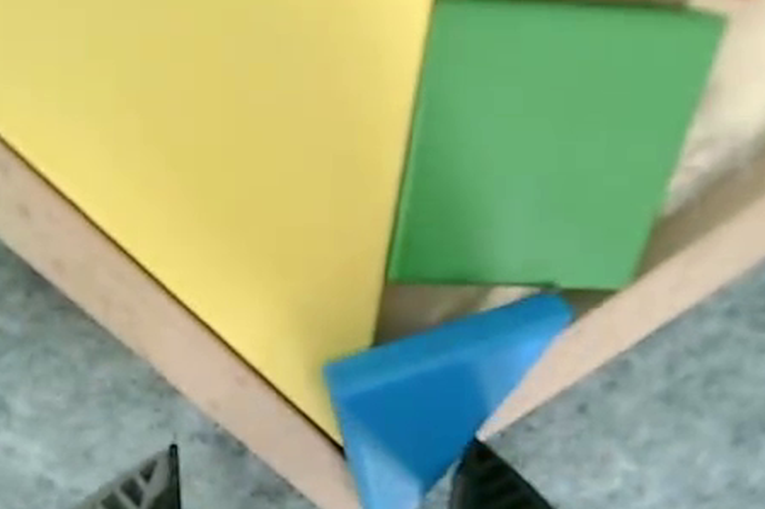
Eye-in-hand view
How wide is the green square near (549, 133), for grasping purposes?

From the image, the width of the green square near (549, 133) is estimated at 3.5 cm.

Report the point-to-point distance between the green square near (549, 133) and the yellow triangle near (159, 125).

Straight-line distance, the green square near (549, 133) to the yellow triangle near (159, 125): 4.8 cm.

